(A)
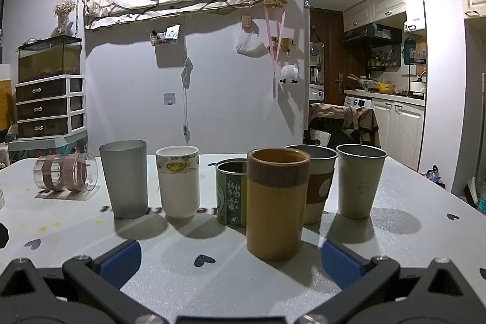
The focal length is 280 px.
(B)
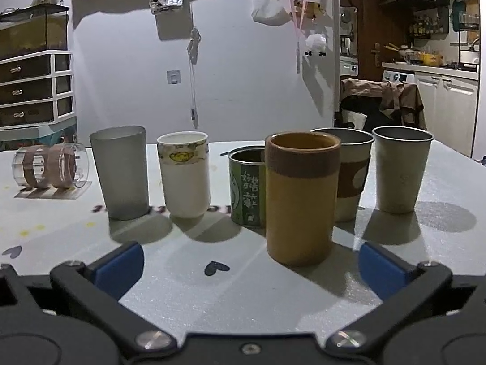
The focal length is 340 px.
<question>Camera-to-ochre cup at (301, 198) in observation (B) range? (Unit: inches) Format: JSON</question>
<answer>{"answer_in": 11.4}</answer>
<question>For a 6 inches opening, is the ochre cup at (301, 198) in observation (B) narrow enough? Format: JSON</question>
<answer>{"answer": true}</answer>
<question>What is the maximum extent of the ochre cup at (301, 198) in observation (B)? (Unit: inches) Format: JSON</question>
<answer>{"answer_in": 5.3}</answer>
